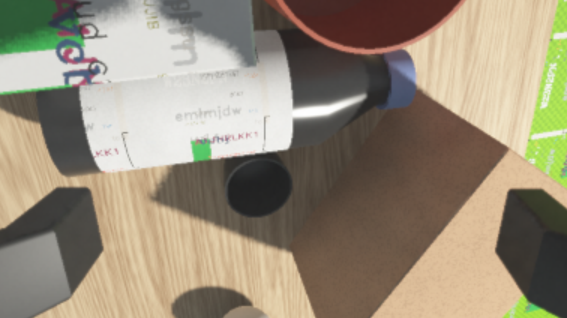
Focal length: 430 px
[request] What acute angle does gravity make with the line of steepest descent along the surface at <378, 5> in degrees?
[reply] 1 deg.
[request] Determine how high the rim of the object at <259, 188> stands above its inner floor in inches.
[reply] 0.9 inches.
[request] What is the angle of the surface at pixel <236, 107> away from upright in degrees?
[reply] 81 deg.
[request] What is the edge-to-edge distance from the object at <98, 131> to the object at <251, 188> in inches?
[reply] 0.3 inches.
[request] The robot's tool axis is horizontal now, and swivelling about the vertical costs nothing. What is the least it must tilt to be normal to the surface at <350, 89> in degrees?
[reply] 61 deg.
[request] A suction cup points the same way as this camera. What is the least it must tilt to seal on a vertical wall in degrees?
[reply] 60 deg.
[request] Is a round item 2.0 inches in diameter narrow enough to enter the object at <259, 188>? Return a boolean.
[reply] False
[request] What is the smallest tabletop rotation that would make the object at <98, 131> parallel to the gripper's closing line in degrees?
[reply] 1 deg.
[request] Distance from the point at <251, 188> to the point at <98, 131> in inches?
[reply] 4.2 inches.
